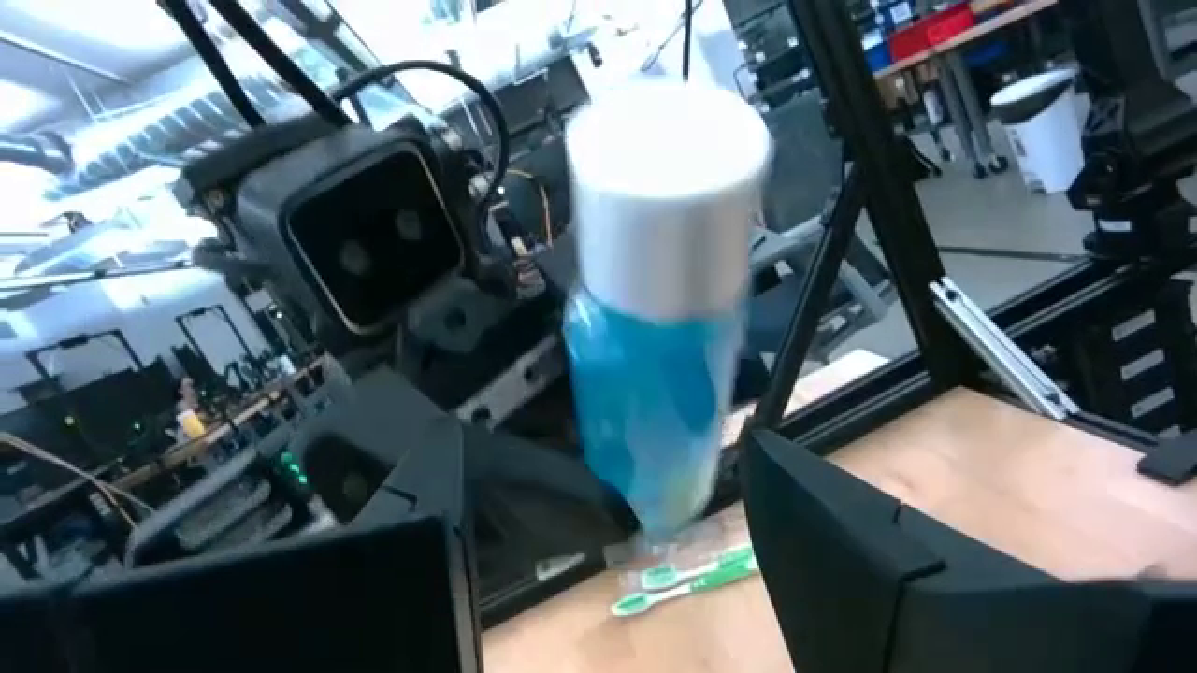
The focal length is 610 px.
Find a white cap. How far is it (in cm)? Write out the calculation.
Pixel: (670, 143)
Edges: (573, 200), (760, 200)
Apparent size = 760 - 573 = 187 px
Actual size ≈ 2.3 cm
Distance from the camera = focal length · actual size / apparent size = 610 · 2.3 / 187 = 7.5 cm
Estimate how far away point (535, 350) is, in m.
0.18
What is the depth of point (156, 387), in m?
4.04
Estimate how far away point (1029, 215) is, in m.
3.00
